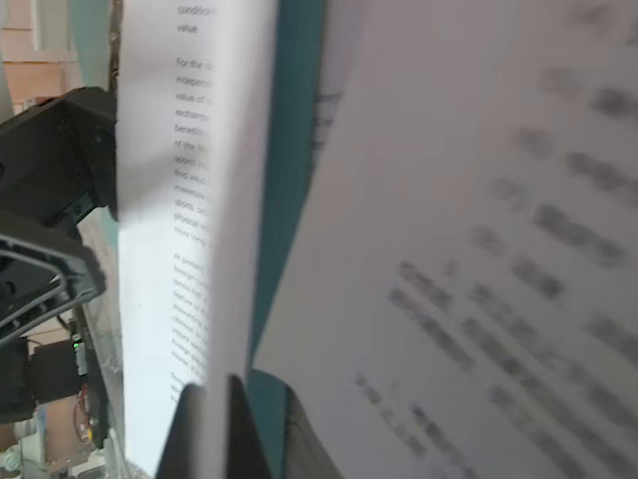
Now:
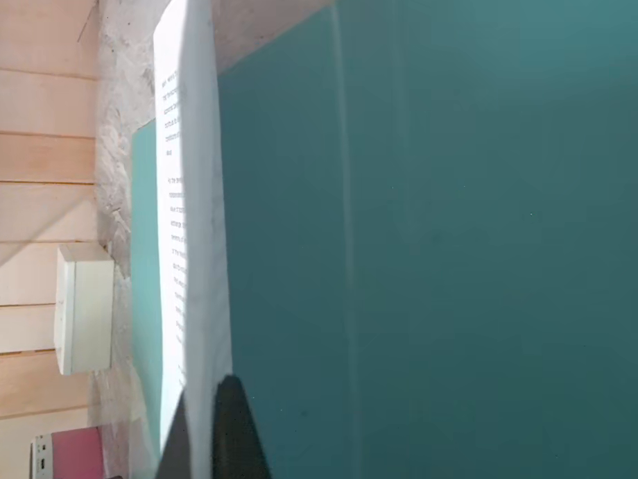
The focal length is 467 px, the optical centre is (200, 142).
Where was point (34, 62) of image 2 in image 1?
out of view
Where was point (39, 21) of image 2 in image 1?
out of view
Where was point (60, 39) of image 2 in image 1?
out of view
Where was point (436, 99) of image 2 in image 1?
out of view
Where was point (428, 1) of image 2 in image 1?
out of view
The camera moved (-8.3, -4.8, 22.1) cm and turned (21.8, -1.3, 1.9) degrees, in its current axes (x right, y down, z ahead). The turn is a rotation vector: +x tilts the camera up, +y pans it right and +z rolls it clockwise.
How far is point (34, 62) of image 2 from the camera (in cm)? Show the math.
Same point in image 1: out of view, so can't triangulate
Depth ≈ 57.5 cm
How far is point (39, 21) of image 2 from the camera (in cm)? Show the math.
Same point in image 1: out of view, so can't triangulate
Depth ≈ 58.1 cm
